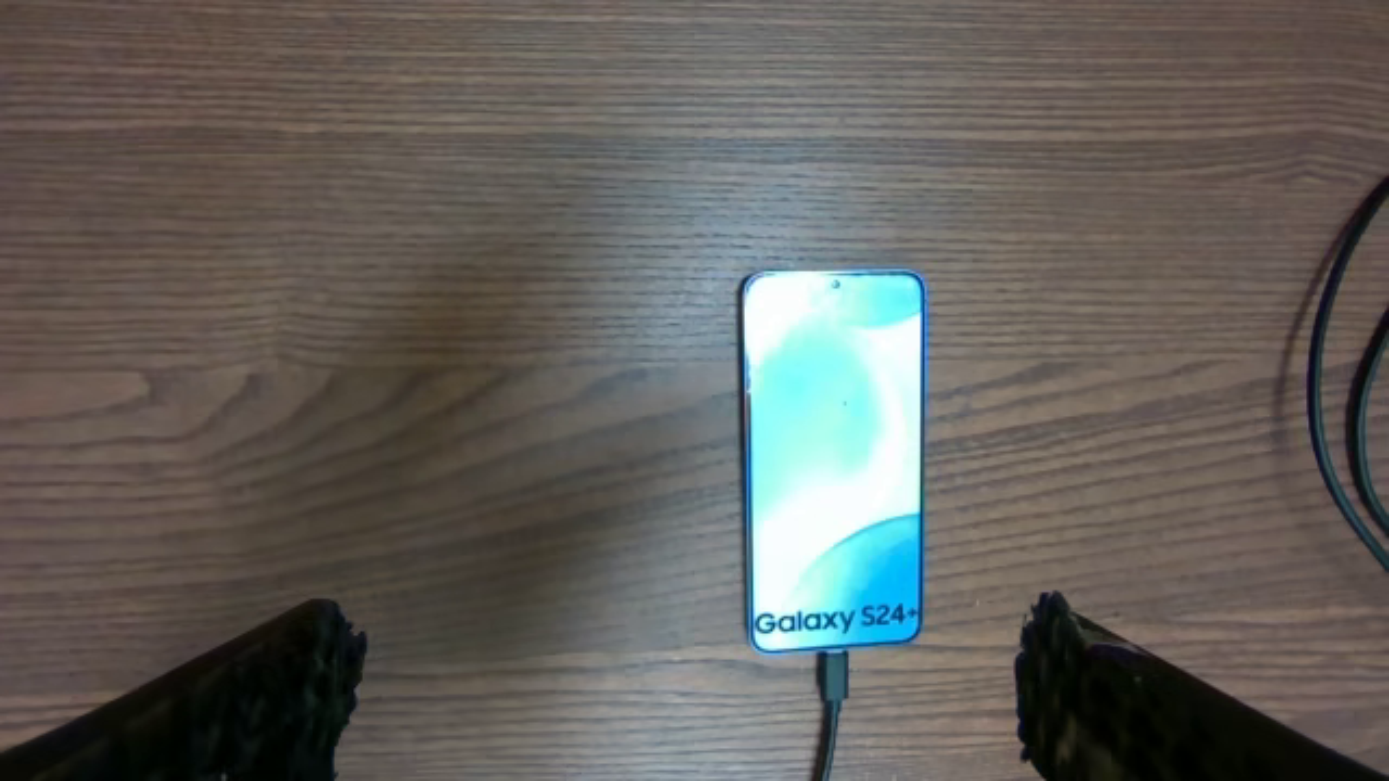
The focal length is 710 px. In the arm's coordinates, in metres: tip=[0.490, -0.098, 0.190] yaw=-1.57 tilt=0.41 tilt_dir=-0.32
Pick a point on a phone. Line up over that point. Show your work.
Phone: at (832, 322)
Going straight down, the gripper lands at: (627, 442)
Offset right in the image ≈ 0.081 m
Offset up in the image ≈ 0.050 m
Image right, in the arm's axes = (cos(yaw), sin(yaw)) = (cos(-1.57), sin(-1.57)) = (0.001, -1.000)
Image up, in the arm's axes = (-sin(yaw), cos(yaw)) = (1.000, 0.001)
Move = offset right * image right + offset up * image up = 0.081 * (0.001, -1.000) + 0.050 * (1.000, 0.001) = (0.050, -0.081) m
Target = tip + move = (0.490, -0.098) + (0.050, -0.081) = (0.540, -0.179) m
Length of the move = sqrt(0.050^2 + (-0.081)^2) = 0.095 m
Lined up already (within 0.02 m)? 0.095 >= 0.02, so no
